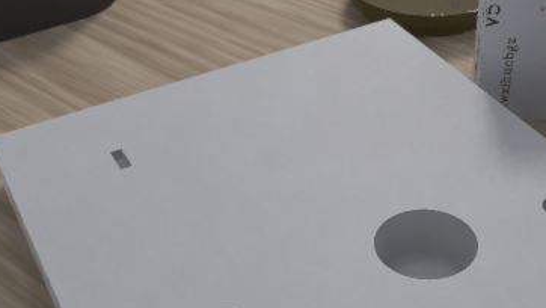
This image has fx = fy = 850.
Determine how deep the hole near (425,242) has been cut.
About 21 millimeters
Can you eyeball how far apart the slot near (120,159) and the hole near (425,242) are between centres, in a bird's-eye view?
About 122 millimeters
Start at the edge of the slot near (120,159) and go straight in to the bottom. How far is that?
About 4 millimeters
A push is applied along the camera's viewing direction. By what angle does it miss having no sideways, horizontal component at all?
About 54°
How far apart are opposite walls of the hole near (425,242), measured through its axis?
About 35 millimeters
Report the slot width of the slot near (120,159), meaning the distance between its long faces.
About 4 millimeters
